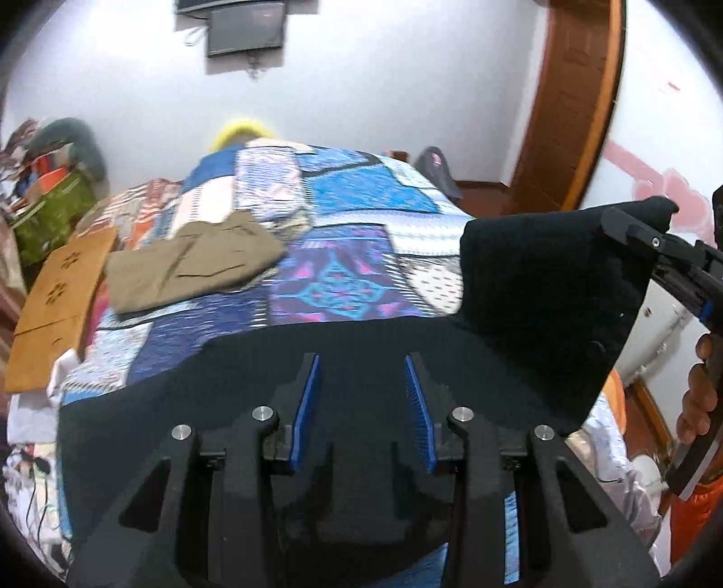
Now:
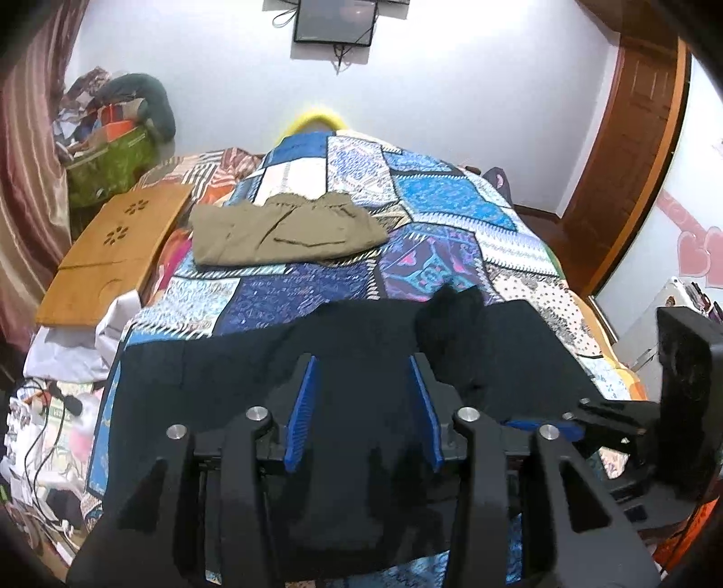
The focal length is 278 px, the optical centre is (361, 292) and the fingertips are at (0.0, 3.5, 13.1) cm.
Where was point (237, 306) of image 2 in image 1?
[145, 353]
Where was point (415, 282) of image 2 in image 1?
[309, 297]
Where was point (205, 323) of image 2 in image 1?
[118, 376]
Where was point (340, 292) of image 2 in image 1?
[237, 321]
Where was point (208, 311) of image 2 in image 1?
[122, 362]
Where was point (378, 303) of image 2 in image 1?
[258, 332]
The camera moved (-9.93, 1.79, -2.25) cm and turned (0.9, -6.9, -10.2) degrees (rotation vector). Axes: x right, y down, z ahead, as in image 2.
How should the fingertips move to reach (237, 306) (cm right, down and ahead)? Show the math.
Match in image 1: (145, 353)
Lens distortion: too large to triangulate
Estimated depth ≈ 32.9 cm
Right of the camera ≈ -15.9 cm
Down from the camera ≈ 1.7 cm
From the fingertips = (right, down, depth) − fingertips = (-15.9, 1.7, 32.9) − (0.0, 3.5, 13.1) = (-15.9, -1.8, 19.8) cm
Between the fingers? no
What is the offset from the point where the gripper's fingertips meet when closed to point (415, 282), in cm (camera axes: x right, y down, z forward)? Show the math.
Match in image 1: (309, 297)
Lens distortion: small
Without the rotation = (309, 297) rotated by (-0.9, 6.9, 10.2) degrees = (342, 295)
Parallax in x = 342 − 415 = -73 px
Pixels from centre = 342 − 361 = -19 px
Depth = (focal length × move right − pixels from centre × move ahead) ÷ parallax = (278 × (-9.93) − (-19) × (-2.25)) ÷ (-73) = (-2760.54 − 42.75) ÷ (-73) = -2803.29 ÷ (-73) = 38.4 cm
Right of the camera ≈ 7.6 cm
Down from the camera ≈ -1.5 cm
From the fingertips = (right, down, depth) − fingertips = (7.6, -1.5, 38.4) − (0.0, 3.5, 13.1) = (7.6, -5.0, 25.3) cm
Between the fingers? no
